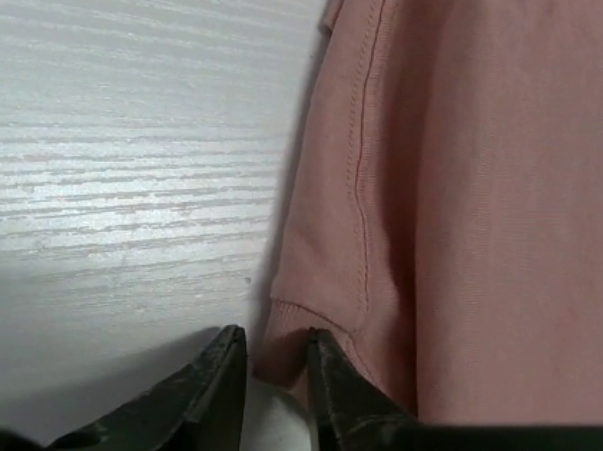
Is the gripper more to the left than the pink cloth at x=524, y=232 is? yep
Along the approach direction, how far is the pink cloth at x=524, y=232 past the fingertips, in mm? 58 mm
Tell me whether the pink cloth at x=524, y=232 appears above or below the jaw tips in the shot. above
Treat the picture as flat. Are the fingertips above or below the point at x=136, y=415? above
